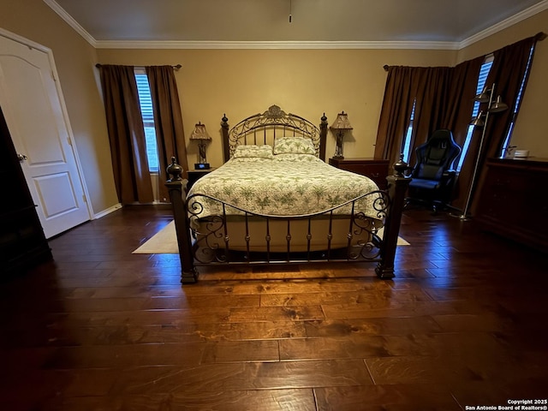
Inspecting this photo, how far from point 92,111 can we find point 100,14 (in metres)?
1.27

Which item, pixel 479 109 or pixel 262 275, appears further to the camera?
pixel 479 109

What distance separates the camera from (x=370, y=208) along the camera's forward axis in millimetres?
1910

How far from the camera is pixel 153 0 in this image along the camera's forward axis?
9.00ft

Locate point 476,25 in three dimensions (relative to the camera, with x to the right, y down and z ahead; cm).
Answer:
(283, -252, 314)

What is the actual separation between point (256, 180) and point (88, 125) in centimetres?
315

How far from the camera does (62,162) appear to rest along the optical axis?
2.89 metres

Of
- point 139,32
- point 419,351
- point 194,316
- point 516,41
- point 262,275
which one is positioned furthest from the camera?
point 139,32

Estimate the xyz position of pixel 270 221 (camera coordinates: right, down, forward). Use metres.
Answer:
(-0.03, 0.14, 1.93)

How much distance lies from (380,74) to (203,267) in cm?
401

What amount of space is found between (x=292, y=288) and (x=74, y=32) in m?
4.40

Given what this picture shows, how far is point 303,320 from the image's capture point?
1426mm

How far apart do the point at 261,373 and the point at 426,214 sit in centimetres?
338

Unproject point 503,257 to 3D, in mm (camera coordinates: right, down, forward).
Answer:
(2190, 493, 2146)

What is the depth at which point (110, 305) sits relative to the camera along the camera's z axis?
5.17ft

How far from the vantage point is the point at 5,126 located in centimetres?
190

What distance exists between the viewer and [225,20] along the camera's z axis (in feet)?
10.2

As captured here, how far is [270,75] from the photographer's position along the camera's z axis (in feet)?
12.1

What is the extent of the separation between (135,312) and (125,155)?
3136mm

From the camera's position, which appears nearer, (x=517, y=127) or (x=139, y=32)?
(x=517, y=127)

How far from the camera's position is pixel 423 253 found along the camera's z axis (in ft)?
7.43

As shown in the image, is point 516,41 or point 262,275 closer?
point 262,275

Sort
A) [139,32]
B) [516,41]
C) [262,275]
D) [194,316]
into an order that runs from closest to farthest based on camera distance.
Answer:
[194,316]
[262,275]
[516,41]
[139,32]
